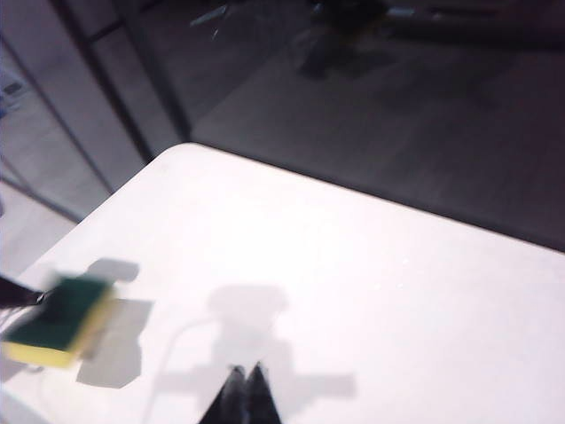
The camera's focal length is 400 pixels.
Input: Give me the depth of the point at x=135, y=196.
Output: Estimated at 26.6 in.
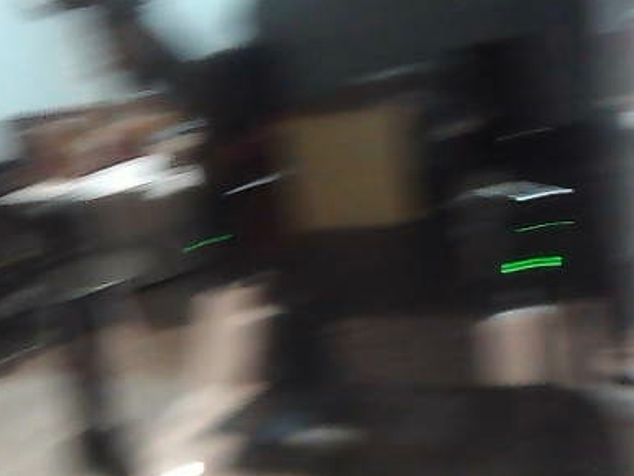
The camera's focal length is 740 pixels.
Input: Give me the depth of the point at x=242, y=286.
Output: Estimated at 59.4 in.
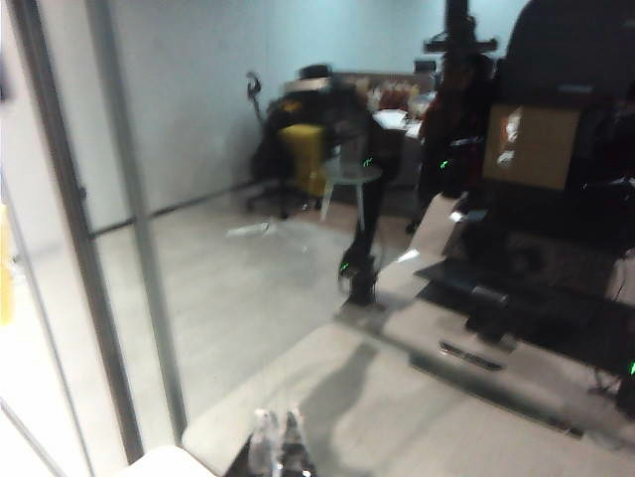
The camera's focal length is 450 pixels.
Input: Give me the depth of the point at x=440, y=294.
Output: Estimated at 48.2 in.
